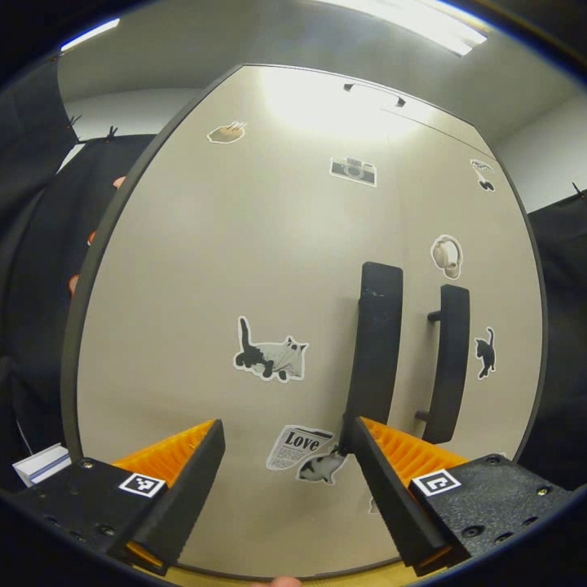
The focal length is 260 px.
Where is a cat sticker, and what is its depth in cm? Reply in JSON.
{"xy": [271, 359], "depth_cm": 16.6}
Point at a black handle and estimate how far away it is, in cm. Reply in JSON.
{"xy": [373, 323], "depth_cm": 14.9}
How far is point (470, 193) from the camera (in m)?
0.238
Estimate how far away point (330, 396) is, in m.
0.165
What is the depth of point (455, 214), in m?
0.222
